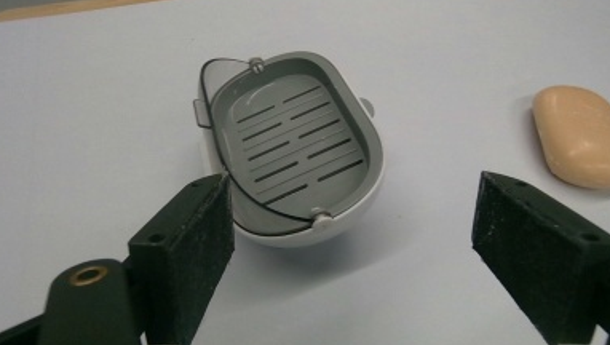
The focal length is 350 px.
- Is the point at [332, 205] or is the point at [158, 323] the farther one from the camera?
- The point at [332, 205].
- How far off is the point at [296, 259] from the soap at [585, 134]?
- 203 mm.
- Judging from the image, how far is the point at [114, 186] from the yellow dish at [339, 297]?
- I don't see any yellow dish in this image.
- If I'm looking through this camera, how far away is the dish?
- 199 mm.
